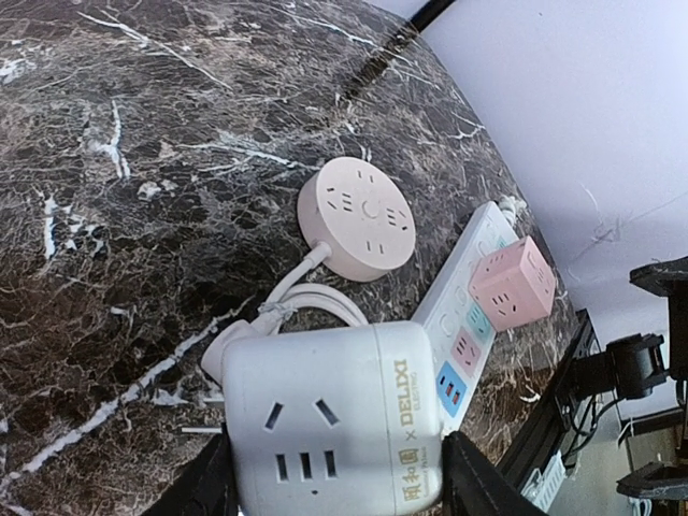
Depth comparison of the surface at (381, 248) and the surface at (370, 42): the farther is the surface at (370, 42).
Of the surface at (139, 418) and the surface at (390, 225), the one sitting further away is the surface at (390, 225).
A straight line from the surface at (246, 94) to the surface at (370, 42) would be 30.0 cm long.
The estimated depth of the surface at (75, 374) from the camera is 15.3 cm.
The surface at (246, 94) has a depth from the camera of 30.1 cm.
The surface at (620, 361) lies at a distance from the surface at (139, 418) of about 53.6 cm.
The surface at (620, 361) is at a depth of 38.0 cm.
